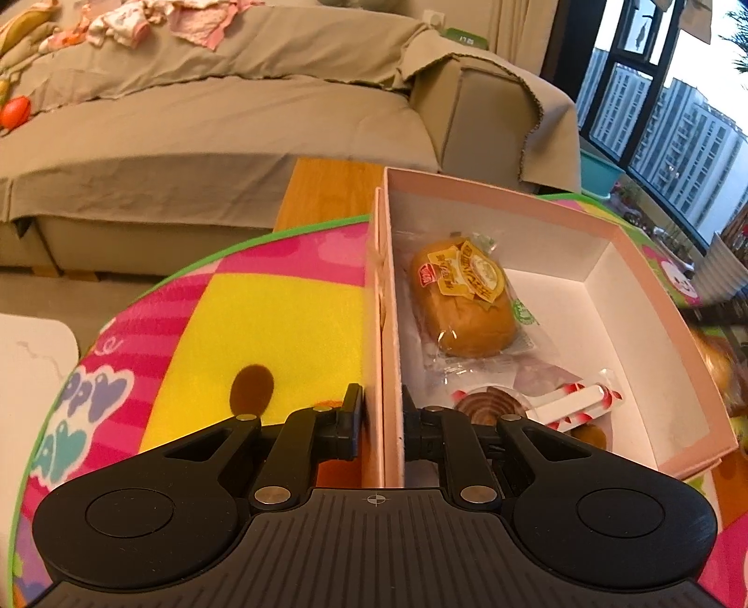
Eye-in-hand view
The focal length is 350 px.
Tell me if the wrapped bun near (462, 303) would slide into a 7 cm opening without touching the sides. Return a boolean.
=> true
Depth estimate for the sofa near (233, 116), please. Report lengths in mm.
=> about 617 mm
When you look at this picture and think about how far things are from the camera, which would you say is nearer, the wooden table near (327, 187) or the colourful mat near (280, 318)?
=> the colourful mat
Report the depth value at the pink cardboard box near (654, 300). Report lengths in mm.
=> about 184 mm
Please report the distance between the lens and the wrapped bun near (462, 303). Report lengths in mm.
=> about 181 mm
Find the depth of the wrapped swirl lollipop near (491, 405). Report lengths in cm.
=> about 16.0 cm
